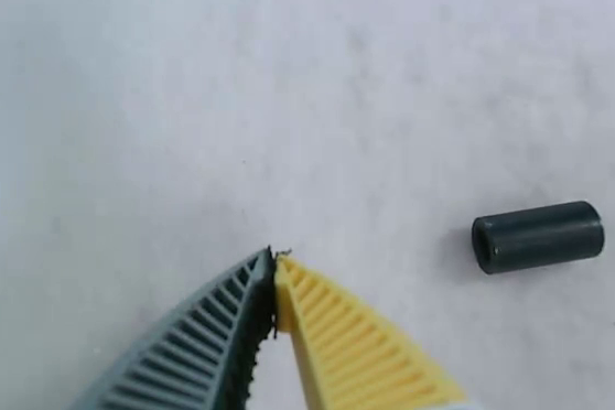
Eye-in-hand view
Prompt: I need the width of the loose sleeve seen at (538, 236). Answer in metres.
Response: 0.018 metres.

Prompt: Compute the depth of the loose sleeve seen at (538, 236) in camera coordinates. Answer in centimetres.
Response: 15.4 centimetres.

